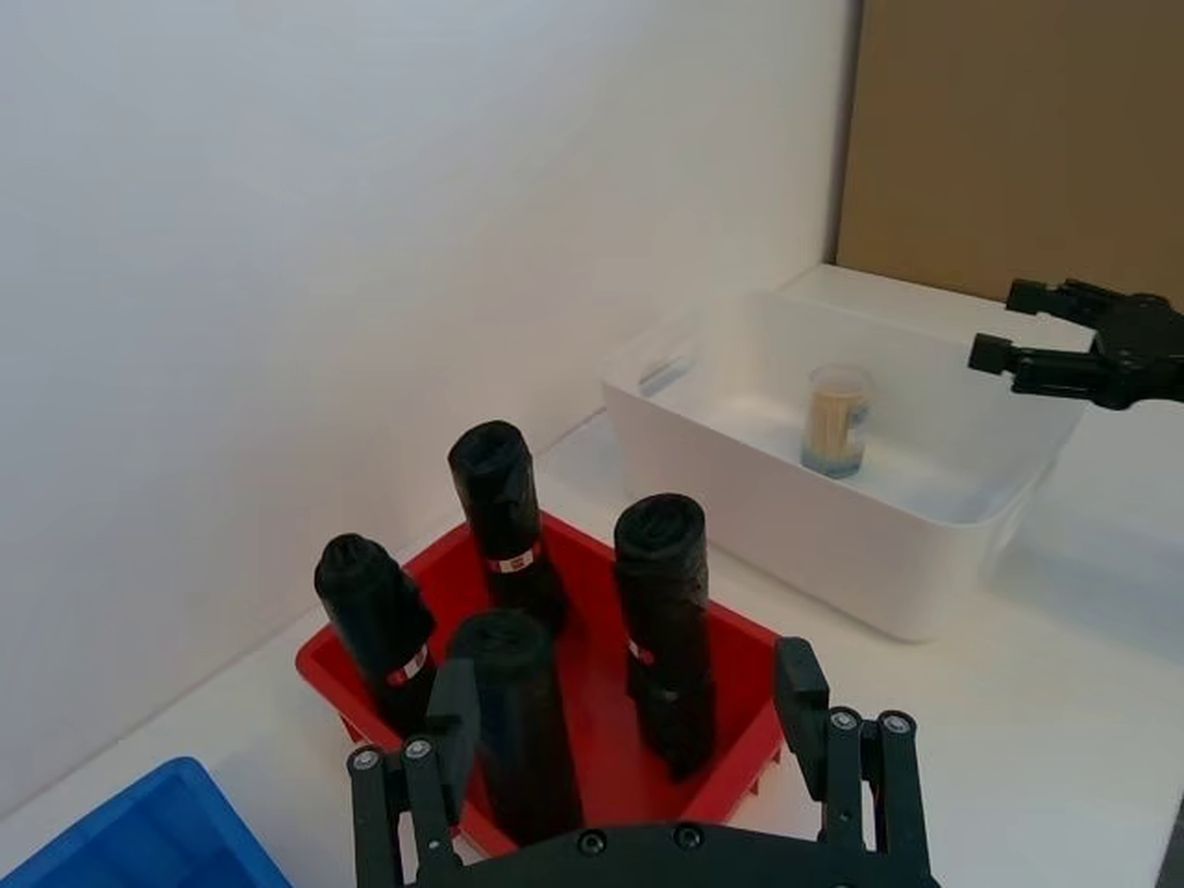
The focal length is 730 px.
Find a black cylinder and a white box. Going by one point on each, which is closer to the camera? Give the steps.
Black cylinder: pixel (383, 624), depth ≈ 35.3 cm
White box: pixel (898, 541), depth ≈ 41.6 cm
Comparison: 35.3 < 41.6
Closer to the camera: black cylinder
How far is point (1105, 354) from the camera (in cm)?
34.5
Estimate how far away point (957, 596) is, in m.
0.434
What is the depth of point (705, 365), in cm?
66.5
